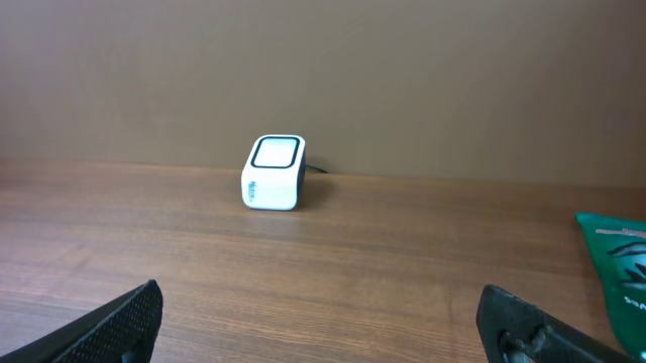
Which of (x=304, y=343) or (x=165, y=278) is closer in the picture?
(x=304, y=343)

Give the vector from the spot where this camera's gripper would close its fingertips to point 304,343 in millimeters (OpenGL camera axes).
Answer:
(-14, -115, -205)

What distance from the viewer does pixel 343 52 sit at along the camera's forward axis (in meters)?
0.545

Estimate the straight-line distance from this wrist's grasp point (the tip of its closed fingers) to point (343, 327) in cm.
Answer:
24.6

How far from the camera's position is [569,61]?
19.23 inches

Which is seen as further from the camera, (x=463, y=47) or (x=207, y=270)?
(x=463, y=47)

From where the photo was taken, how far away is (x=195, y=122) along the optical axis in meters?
0.657

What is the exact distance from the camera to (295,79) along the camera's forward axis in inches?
22.88

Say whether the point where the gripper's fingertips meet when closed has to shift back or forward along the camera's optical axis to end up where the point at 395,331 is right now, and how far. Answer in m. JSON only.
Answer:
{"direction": "forward", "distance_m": 0.214}

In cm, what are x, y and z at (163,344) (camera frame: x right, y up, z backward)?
(-14.6, -15.3, -30.2)

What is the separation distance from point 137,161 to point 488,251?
708 millimetres

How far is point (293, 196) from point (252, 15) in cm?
31.2

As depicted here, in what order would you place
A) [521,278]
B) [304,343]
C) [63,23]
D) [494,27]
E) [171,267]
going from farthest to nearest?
[63,23] > [494,27] > [171,267] > [521,278] > [304,343]

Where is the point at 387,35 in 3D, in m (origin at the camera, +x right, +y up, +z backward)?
(0.107, 0.231, -0.521)

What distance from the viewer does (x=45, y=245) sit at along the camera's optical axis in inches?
17.78

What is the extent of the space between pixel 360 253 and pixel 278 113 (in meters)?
0.323

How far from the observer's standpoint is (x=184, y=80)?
2.042ft

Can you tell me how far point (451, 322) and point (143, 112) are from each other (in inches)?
26.19

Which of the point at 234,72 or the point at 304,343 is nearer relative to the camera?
the point at 304,343

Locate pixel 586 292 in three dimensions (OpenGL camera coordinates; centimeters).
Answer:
(28.4, -12.0, -34.5)

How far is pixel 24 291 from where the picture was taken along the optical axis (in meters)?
0.370

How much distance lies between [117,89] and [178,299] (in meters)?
0.507

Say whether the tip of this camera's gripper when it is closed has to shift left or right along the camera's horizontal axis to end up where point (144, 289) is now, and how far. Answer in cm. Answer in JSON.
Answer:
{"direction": "left", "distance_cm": 4.6}

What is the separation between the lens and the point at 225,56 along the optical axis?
0.587 m

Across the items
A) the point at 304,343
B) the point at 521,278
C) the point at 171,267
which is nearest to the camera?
the point at 304,343

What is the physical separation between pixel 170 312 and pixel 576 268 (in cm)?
45.9

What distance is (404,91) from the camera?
0.554 meters
